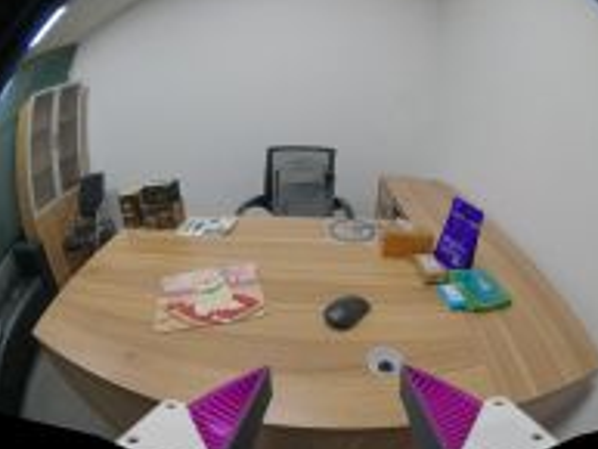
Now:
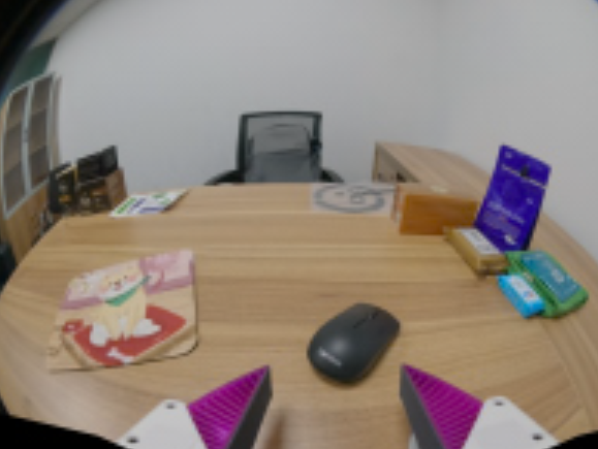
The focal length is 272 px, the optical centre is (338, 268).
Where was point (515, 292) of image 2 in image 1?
[446, 294]
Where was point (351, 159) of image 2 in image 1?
[360, 186]
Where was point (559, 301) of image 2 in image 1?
[479, 301]
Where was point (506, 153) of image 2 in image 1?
[457, 203]
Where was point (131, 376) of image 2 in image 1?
[229, 329]
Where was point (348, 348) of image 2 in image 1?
[342, 313]
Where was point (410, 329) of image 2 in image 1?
[376, 309]
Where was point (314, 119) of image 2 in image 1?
[329, 154]
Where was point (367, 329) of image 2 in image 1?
[351, 305]
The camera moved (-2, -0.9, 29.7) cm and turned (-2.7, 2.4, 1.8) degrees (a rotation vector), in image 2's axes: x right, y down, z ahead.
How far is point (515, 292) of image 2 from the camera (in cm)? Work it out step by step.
Same point in image 1: (446, 294)
Lens distortion: too large to triangulate
Estimated depth ≈ 33.2 cm
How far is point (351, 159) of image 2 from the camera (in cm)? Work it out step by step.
Same point in image 1: (360, 186)
Lens distortion: too large to triangulate
Estimated depth ≈ 170.5 cm
